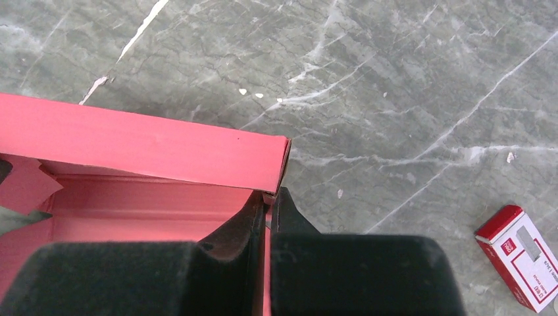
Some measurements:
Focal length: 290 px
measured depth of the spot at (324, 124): 19.2 cm
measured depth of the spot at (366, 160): 19.8 cm
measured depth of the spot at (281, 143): 10.8 cm
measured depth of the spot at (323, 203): 19.4 cm
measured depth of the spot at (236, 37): 18.0 cm
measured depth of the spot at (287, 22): 18.5 cm
